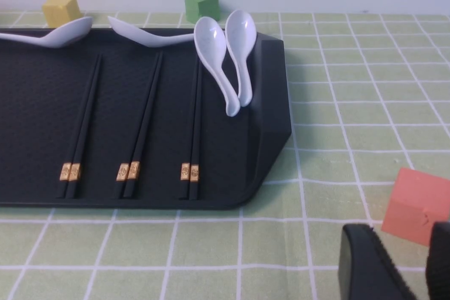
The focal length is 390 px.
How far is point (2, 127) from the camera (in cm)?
38.0
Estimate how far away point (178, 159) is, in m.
0.346
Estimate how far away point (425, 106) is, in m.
0.407
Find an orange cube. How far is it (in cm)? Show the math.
Pixel: (418, 204)
Endpoints: (409, 241), (429, 174)
Span in the image = √((429 - 409)² + (241 - 174)²) = 70 px
Actual span ≈ 5.1 cm
Depth = focal length × actual span / span in the image = 390 × 5.1 / 70 = 28.4 cm
